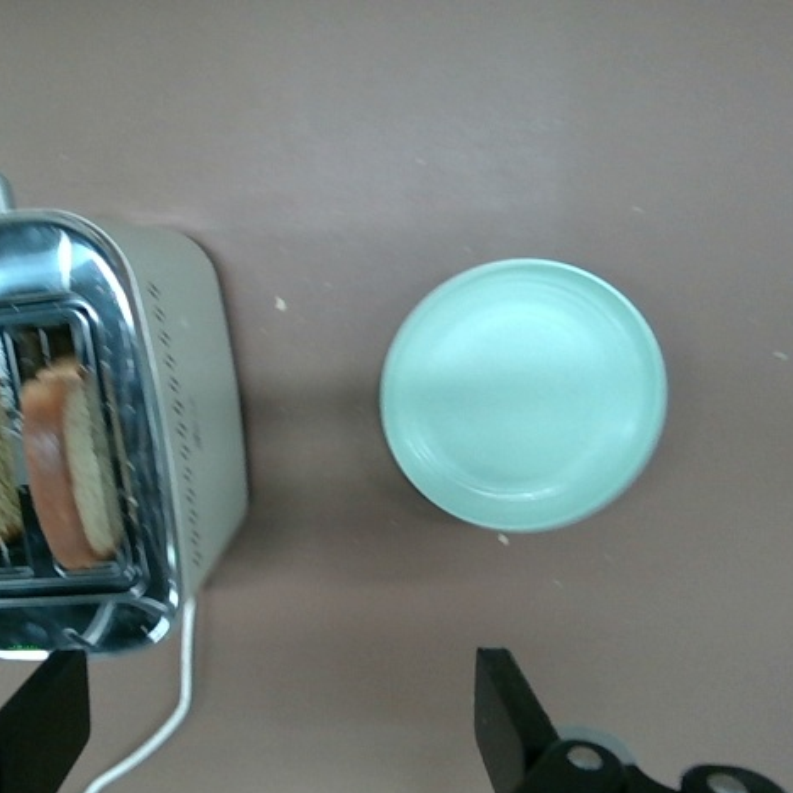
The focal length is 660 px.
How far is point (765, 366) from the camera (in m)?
0.470
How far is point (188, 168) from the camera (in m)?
0.486
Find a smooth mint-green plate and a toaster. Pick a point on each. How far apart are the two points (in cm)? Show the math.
Smooth mint-green plate: at (526, 373), depth ≈ 48.6 cm
Toaster: at (39, 287), depth ≈ 32.8 cm
Difference in the image plane ≈ 29.4 cm
Depth difference = 48.6 - 32.8 = 15.8 cm
Distance = √(difference in the image plane² + depth difference²) = √(29.4² + 15.8²) = 33.4 cm
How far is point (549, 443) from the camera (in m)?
0.494
